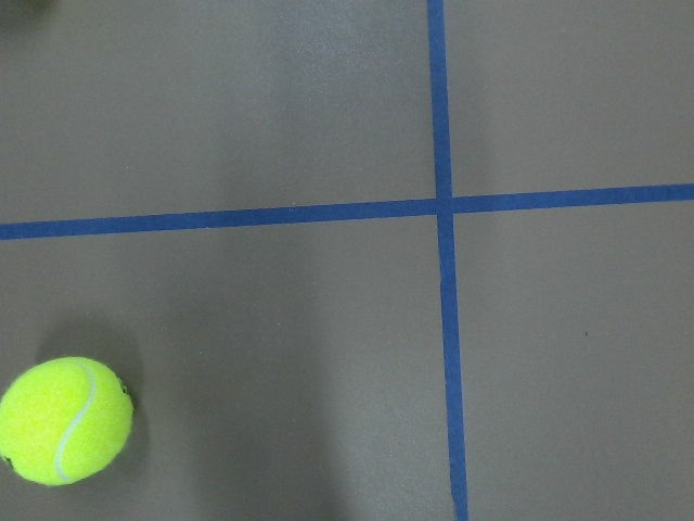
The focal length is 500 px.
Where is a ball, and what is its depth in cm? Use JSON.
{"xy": [66, 411], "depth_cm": 25.9}
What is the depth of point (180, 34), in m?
0.315
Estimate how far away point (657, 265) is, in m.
0.312
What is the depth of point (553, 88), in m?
0.311
